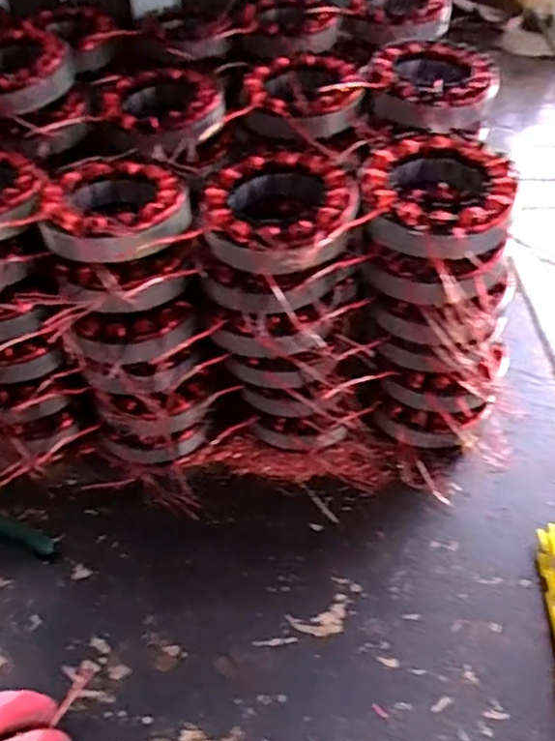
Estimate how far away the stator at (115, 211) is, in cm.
38.1
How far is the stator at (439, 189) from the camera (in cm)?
36.4
